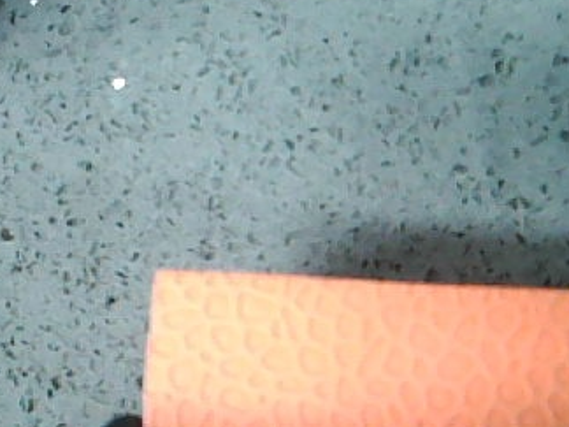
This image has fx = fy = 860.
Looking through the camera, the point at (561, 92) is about 6.9 in away.
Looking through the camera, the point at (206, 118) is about 7.7 in away.
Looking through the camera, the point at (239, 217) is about 7.5 in away.
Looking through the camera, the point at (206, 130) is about 7.7 in away.
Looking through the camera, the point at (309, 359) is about 4.4 in away.
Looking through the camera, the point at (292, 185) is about 7.4 in away.
